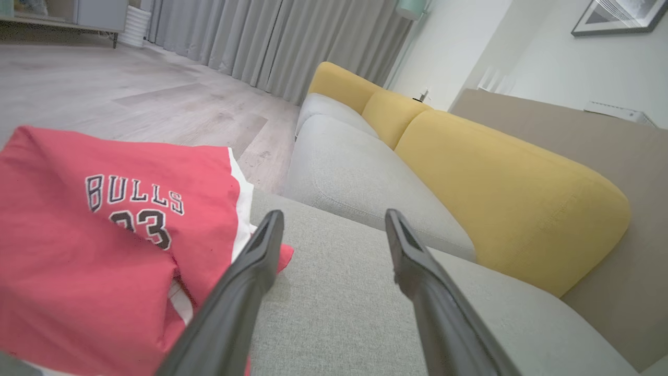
1. Who is nearer to the camera, the garment at (104, 230) or the spot at pixel (298, 345)?
the garment at (104, 230)
